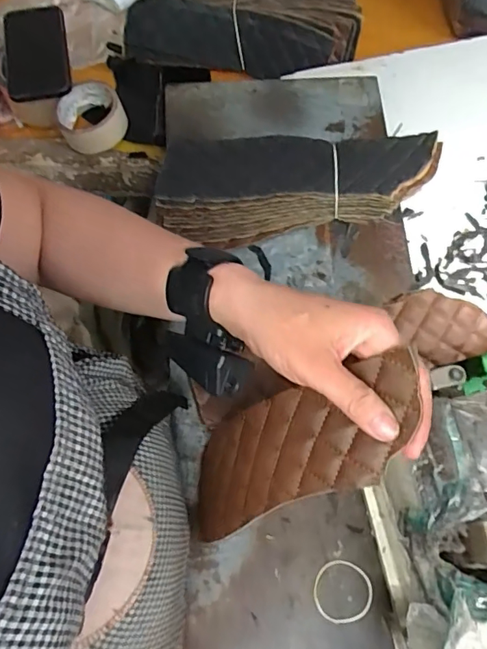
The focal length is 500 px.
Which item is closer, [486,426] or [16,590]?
[16,590]

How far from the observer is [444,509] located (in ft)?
1.046

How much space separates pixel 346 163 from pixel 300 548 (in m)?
0.370

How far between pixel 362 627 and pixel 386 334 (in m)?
0.273

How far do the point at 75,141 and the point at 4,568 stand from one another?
589mm

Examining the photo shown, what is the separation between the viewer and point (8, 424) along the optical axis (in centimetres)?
22.7

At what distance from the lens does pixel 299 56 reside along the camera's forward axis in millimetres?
641

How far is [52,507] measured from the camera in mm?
226

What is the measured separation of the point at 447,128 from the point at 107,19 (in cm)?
51.5

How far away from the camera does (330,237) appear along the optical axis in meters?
0.534

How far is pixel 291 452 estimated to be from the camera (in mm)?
316

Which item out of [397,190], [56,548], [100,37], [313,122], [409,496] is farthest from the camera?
[100,37]

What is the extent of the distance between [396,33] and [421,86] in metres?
0.195

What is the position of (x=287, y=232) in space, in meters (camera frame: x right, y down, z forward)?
(0.047, -0.098, 0.533)

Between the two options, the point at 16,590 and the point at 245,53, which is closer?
the point at 16,590

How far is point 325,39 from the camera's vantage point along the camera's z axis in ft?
2.031

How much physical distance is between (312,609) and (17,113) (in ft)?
2.322

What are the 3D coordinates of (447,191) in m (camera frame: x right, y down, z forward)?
(0.219, -0.143, 0.543)

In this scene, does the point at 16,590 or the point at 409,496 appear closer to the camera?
the point at 16,590

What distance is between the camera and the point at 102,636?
29.3cm

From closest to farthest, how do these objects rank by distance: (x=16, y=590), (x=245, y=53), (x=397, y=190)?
(x=16, y=590) → (x=397, y=190) → (x=245, y=53)

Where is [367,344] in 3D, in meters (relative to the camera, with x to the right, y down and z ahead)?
(0.070, 0.011, 0.283)

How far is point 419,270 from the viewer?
20.24 inches
